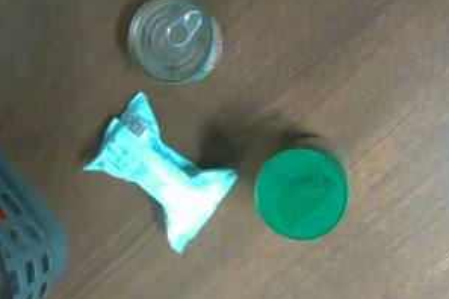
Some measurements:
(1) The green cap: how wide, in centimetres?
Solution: 6
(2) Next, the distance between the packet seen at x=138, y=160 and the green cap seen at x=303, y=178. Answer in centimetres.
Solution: 15
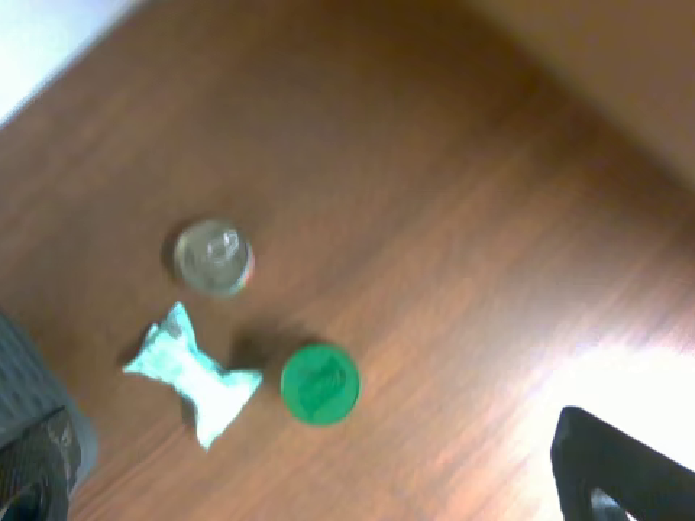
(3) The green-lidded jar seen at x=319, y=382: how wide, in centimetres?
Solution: 6
